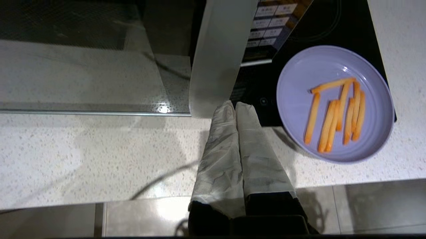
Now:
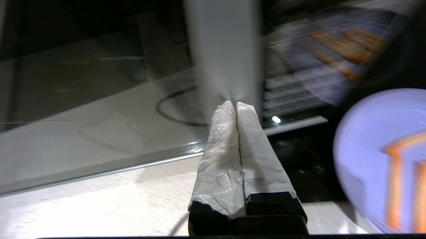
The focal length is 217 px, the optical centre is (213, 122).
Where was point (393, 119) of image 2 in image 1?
[319, 68]
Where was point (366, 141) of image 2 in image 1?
[299, 83]
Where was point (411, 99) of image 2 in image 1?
[333, 54]
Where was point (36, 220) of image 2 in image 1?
out of view
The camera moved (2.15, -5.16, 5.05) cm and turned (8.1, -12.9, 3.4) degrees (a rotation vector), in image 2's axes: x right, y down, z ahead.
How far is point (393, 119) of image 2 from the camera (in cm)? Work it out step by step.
In image 1: (319, 68)
Lens distortion: small
Corrected for the turn = (319, 68) rotated by (-8.1, 12.9, -3.4) degrees = (381, 86)
Parallax in y = 86 - 119 = -33 px
Pixels from centre = 86 - 122 = -36 px
Depth = (focal length * move down - pixels from centre * move ahead) / parallax = (217 * (-5.16) - (-36) * 5.05) / (-33) = (-1119.72 - (-181.8)) / (-33) = -937.92 / (-33) = 28.4 cm
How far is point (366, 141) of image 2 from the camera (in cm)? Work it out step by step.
In image 1: (299, 83)
Lens distortion: small
Corrected for the turn = (299, 83) rotated by (-8.1, 12.9, -3.4) degrees = (358, 104)
Parallax in y = 104 - 141 = -37 px
Pixels from centre = 104 - 122 = -18 px
Depth = (focal length * move down - pixels from centre * move ahead) / parallax = (217 * (-5.16) - (-18) * 5.05) / (-37) = (-1119.72 - (-90.9)) / (-37) = -1028.82 / (-37) = 27.8 cm
